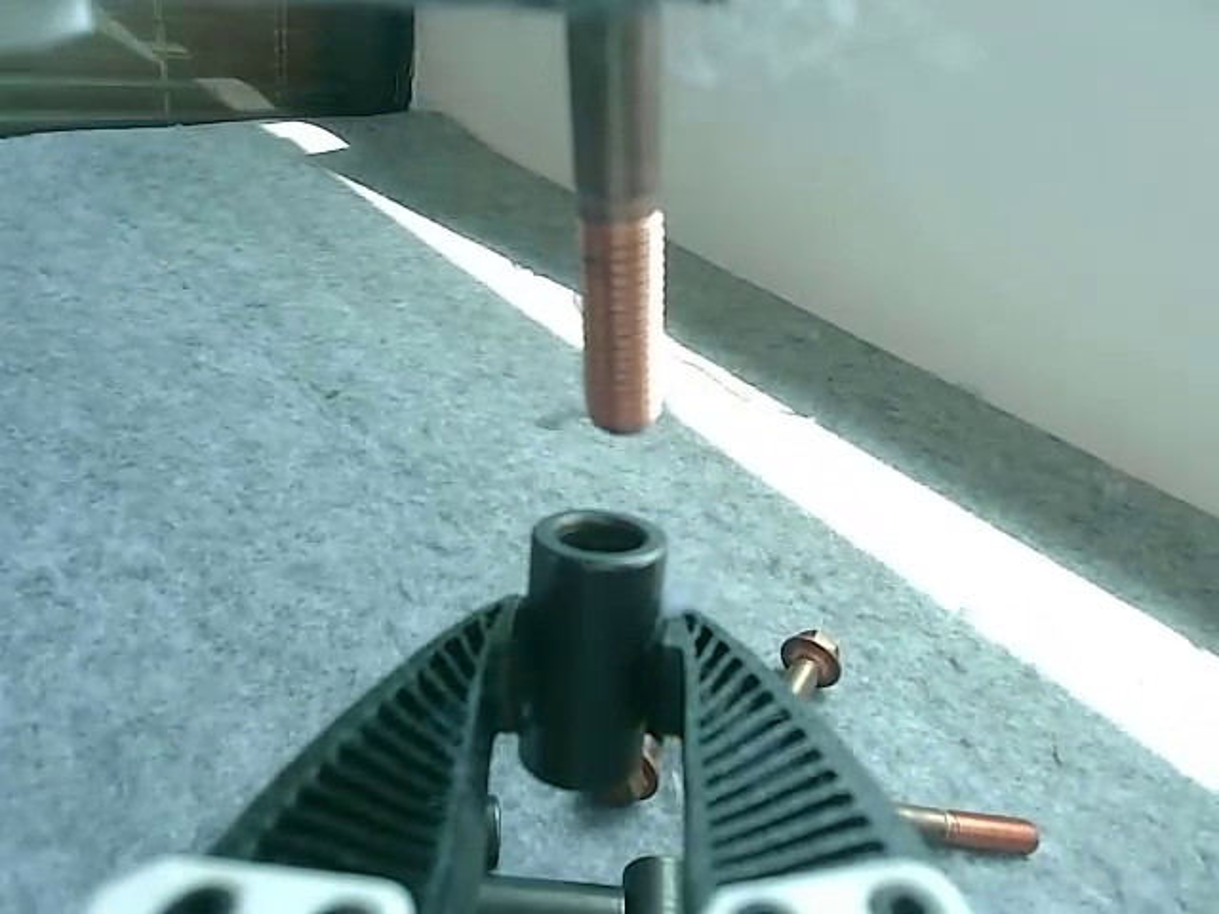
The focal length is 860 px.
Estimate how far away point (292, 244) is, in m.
0.489
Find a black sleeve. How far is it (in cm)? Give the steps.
Position in the image: (593, 644)
Edges: (568, 788), (600, 510)
Apparent span = sqrt((600 - 568)**2 + (788 - 510)**2) = 280 px
Real span ~ 4.0 cm
Distance from the camera = focal length * real span / apparent span = 860 * 4.0 / 280 = 12.3 cm
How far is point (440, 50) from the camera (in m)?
0.699
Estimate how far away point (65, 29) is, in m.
0.570
